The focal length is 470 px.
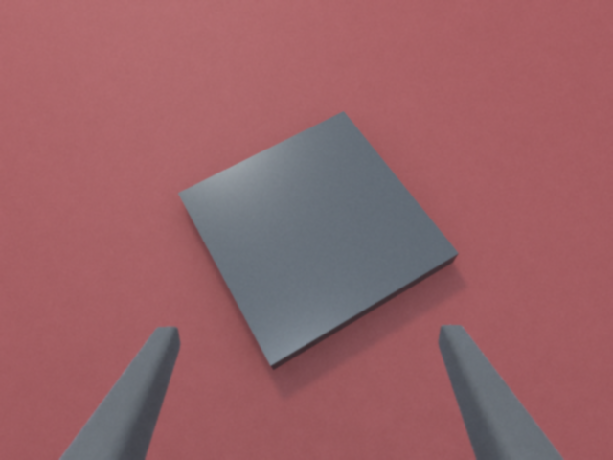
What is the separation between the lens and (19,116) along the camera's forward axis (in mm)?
237

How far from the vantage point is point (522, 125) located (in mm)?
222

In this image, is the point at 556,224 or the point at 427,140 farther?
the point at 427,140

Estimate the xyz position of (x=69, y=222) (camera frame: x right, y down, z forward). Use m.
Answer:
(-0.106, -0.003, 0.209)

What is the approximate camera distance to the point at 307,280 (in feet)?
0.596

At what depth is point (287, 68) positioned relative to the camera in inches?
9.62

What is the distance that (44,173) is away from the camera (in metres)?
0.221

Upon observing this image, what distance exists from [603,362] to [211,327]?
5.86 inches

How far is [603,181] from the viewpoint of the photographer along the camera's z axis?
0.207 metres

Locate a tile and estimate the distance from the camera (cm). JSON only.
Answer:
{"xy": [314, 236], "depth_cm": 19.0}

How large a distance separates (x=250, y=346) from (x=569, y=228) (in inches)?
5.57

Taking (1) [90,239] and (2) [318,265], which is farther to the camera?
(1) [90,239]

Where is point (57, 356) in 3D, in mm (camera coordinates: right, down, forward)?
(-97, 49, 182)

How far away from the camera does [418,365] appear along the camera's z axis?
175mm

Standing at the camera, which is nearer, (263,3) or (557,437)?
(557,437)

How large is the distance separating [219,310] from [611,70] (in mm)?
224

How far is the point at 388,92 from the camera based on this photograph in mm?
234

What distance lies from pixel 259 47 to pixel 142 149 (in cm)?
8.5
